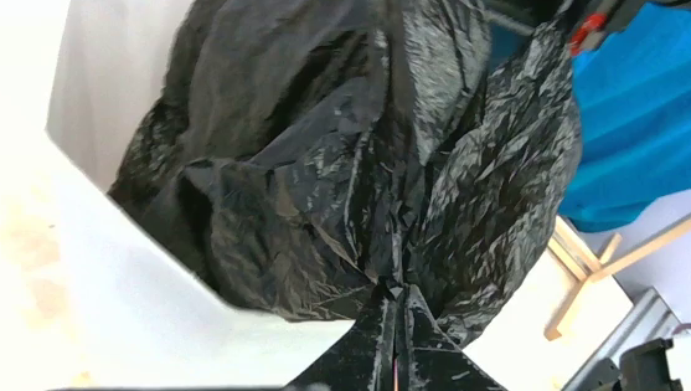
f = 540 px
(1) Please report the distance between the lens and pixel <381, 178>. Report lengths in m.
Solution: 0.129 m
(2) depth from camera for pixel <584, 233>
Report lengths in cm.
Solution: 76.9 cm
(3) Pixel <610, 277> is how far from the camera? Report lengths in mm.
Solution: 782 mm
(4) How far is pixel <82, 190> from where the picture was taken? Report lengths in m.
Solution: 0.186 m
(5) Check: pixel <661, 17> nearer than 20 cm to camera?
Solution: Nope
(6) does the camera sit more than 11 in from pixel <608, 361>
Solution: Yep
